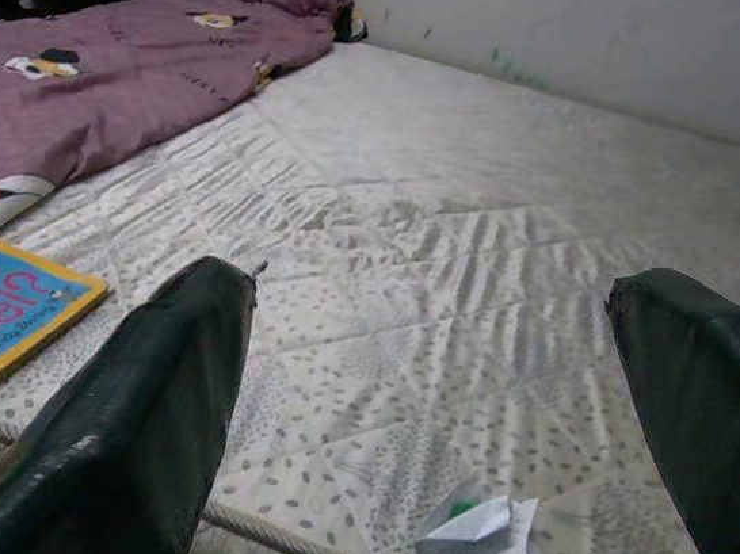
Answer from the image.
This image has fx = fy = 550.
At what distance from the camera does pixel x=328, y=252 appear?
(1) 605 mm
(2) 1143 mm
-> (1)
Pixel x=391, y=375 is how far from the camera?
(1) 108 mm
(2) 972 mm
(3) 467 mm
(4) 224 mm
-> (3)
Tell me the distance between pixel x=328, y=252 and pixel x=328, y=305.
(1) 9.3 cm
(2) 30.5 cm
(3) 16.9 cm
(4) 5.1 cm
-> (1)
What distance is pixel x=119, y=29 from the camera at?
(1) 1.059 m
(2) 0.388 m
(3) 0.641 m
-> (1)
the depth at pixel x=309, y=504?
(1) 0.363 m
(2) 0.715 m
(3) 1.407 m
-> (1)
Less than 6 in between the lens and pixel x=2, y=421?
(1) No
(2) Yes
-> (1)
